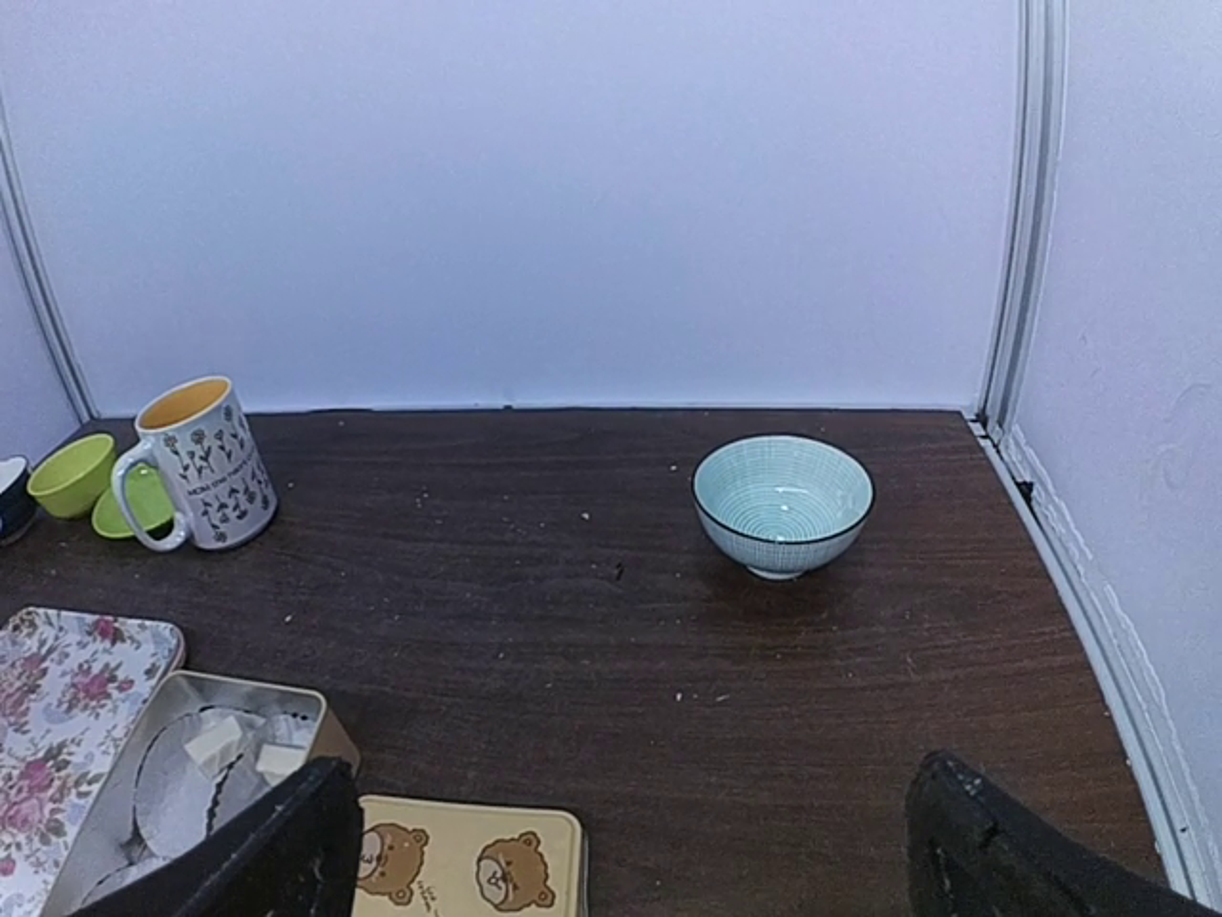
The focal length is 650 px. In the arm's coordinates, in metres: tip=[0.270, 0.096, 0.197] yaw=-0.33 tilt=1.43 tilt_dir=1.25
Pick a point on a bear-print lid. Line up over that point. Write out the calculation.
Bear-print lid: at (434, 858)
Spot straight below the gripper: below the picture
Offset right in the picture ≈ -0.100 m
Offset up in the picture ≈ 0.063 m
Picture right, in the arm's axes = (cos(yaw), sin(yaw)) = (cos(-0.33), sin(-0.33)) = (0.946, -0.324)
Picture up, in the arm's axes = (-sin(yaw), cos(yaw)) = (0.324, 0.946)
Move = offset right * picture right + offset up * picture up = -0.100 * (0.946, -0.324) + 0.063 * (0.324, 0.946) = (-0.074, 0.092) m
Target = tip + move = (0.270, 0.096) + (-0.074, 0.092) = (0.196, 0.188) m
Distance to move = sqrt((-0.074)^2 + 0.092^2) = 0.118 m
Lined up before the move (within 0.02 m)? 0.118 >= 0.02, so no
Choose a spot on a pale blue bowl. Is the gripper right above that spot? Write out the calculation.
Pale blue bowl: at (783, 501)
Spot straight below the gripper: below the picture
Offset right in the picture ≈ 0.094 m
Offset up in the picture ≈ 0.292 m
Picture right, in the arm's axes = (cos(yaw), sin(yaw)) = (cos(-0.33), sin(-0.33)) = (0.946, -0.324)
Picture up, in the arm's axes = (-sin(yaw), cos(yaw)) = (0.324, 0.946)
Move = offset right * picture right + offset up * picture up = 0.094 * (0.946, -0.324) + 0.292 * (0.324, 0.946) = (0.184, 0.246) m
Target = tip + move = (0.270, 0.096) + (0.184, 0.246) = (0.454, 0.342) m
Distance to move = sqrt(0.184^2 + 0.246^2) = 0.307 m
Lined up (within 0.02 m)? 0.307 >= 0.02, so no
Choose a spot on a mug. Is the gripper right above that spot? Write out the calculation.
Mug: at (197, 440)
Spot straight below the gripper: below the picture
Offset right in the picture ≈ -0.318 m
Offset up in the picture ≈ 0.302 m
Picture right, in the arm's axes = (cos(yaw), sin(yaw)) = (cos(-0.33), sin(-0.33)) = (0.946, -0.324)
Picture up, in the arm's axes = (-sin(yaw), cos(yaw)) = (0.324, 0.946)
Move = offset right * picture right + offset up * picture up = -0.318 * (0.946, -0.324) + 0.302 * (0.324, 0.946) = (-0.203, 0.389) m
Target = tip + move = (0.270, 0.096) + (-0.203, 0.389) = (0.067, 0.485) m
Distance to move = sqrt((-0.203)^2 + 0.389^2) = 0.439 m
Lined up (within 0.02 m)? 0.439 >= 0.02, so no
